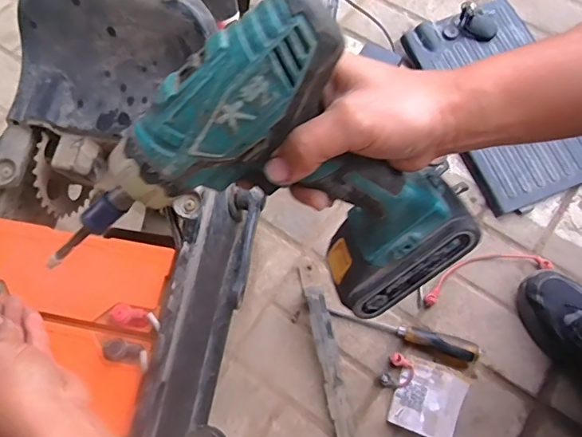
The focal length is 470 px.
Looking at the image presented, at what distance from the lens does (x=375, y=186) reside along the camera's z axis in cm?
29.5

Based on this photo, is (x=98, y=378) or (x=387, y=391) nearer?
(x=98, y=378)

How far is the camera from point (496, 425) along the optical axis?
659mm

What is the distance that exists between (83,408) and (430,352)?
50.5 cm

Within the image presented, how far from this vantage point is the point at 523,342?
2.268ft

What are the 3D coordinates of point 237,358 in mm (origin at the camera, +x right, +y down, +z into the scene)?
(-79, 205, 691)

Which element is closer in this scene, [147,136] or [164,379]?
[147,136]

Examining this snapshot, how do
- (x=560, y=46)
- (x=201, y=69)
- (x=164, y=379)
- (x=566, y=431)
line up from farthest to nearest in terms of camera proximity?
(x=566, y=431)
(x=164, y=379)
(x=560, y=46)
(x=201, y=69)

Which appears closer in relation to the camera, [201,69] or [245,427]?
[201,69]

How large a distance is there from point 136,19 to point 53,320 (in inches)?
10.42

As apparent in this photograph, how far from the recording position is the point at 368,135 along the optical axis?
0.246 metres

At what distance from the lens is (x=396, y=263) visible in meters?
0.314

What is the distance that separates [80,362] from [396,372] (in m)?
0.443

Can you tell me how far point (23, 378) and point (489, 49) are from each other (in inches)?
33.14

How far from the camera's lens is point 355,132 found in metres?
0.245

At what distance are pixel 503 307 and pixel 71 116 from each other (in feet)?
2.077

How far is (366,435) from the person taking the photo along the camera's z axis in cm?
65.7

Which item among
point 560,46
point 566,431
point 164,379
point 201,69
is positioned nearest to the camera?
point 201,69

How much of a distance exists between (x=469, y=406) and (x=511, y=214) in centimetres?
30.6

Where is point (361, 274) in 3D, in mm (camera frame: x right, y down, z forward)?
(49, 39, 324)

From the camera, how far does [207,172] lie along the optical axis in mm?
262

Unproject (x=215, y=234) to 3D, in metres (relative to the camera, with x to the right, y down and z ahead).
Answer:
(-0.069, 0.014, 0.431)

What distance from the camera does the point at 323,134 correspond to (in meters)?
0.245
